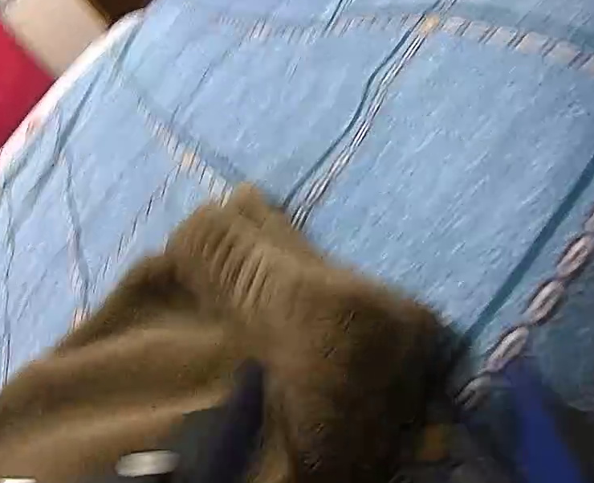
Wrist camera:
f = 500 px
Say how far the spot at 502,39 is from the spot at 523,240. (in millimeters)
Around 101 millimeters
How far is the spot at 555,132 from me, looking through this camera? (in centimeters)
Around 15.1 centimeters
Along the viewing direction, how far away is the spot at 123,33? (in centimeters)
Around 75.7 centimeters
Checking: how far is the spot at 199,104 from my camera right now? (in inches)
Around 16.3 inches
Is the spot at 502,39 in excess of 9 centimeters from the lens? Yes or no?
Yes
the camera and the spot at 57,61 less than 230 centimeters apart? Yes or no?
No
